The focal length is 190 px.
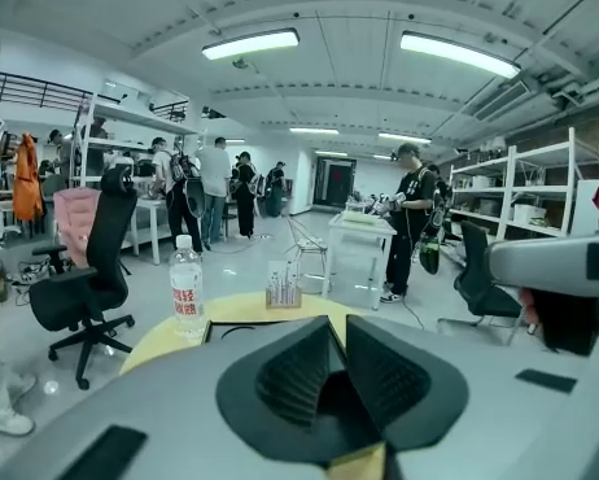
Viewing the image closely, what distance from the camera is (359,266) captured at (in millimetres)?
2695

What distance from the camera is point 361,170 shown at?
479.0 cm

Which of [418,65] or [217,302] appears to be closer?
[217,302]

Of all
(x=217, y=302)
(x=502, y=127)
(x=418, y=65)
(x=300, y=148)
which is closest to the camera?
(x=217, y=302)

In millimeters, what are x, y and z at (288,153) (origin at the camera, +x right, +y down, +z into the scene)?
(-353, -2343, 5081)

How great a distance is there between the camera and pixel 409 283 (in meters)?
2.246

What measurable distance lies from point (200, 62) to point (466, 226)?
4.057m

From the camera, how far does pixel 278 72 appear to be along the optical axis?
8.195 ft

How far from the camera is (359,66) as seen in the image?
2.026 meters

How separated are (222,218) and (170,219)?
1.212 m

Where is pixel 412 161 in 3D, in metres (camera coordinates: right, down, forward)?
(1.061, -0.745, 1.557)

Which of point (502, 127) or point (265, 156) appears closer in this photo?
point (502, 127)

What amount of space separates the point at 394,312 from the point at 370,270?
932 mm

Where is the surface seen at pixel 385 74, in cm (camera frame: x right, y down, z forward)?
(114.5, -238.0, 204.9)

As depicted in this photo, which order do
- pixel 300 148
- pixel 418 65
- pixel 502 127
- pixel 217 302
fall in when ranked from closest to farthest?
pixel 217 302, pixel 418 65, pixel 502 127, pixel 300 148

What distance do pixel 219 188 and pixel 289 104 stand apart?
2417 mm

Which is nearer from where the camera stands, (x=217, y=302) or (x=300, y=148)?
(x=217, y=302)

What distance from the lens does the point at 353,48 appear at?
1677 millimetres

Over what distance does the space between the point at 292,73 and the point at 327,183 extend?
10.065 ft

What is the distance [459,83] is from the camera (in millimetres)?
1645

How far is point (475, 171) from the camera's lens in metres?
2.561

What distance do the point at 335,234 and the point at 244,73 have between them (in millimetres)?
3109

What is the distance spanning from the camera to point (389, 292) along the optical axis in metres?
1.959
